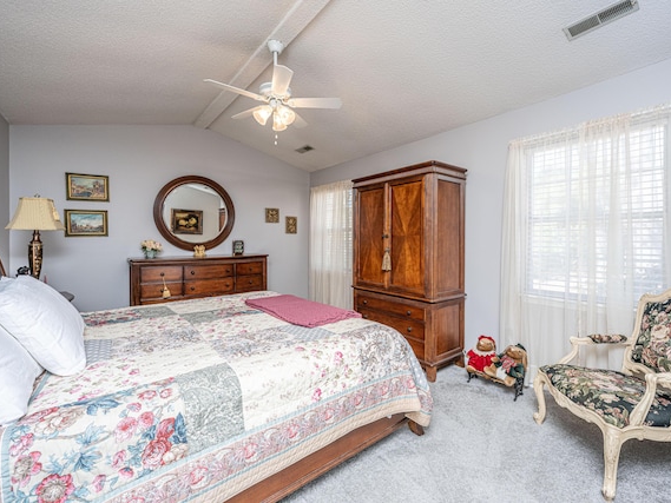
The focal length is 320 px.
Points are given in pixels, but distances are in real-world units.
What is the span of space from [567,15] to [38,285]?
3420 mm

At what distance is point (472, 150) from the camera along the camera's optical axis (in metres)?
3.33

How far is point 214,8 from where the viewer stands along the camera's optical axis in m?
2.12

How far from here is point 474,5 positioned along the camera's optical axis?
1962 mm

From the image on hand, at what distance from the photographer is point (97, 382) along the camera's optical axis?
52.2 inches

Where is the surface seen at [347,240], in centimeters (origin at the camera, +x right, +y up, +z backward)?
(18, 16, -483)

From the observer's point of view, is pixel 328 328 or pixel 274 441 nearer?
pixel 274 441

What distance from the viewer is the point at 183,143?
4.51 metres

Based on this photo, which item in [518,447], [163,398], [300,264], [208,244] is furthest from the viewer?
[300,264]

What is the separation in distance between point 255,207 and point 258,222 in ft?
0.74

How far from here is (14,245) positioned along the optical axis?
3.57m

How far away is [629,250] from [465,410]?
170 centimetres

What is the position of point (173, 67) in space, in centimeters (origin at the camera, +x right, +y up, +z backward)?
(-138, 157, -281)

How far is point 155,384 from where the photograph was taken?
131 cm

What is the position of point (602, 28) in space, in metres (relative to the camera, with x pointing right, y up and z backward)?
(1.68, 1.40, -1.99)

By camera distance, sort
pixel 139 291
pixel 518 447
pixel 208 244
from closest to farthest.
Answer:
pixel 518 447 < pixel 139 291 < pixel 208 244

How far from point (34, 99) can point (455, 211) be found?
4.12 metres

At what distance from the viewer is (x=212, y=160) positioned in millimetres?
4740

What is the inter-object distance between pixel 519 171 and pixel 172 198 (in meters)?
4.17

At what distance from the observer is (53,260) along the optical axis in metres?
3.78

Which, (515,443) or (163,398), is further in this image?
(515,443)

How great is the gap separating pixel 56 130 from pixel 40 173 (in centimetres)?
53

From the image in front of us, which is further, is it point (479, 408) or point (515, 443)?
point (479, 408)
